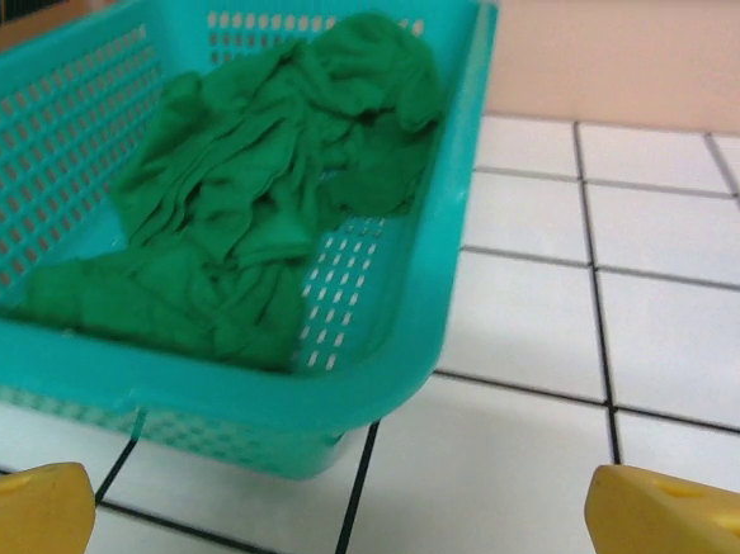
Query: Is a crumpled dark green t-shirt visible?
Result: Yes
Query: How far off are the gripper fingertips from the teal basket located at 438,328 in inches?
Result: Roughly 1.8 in
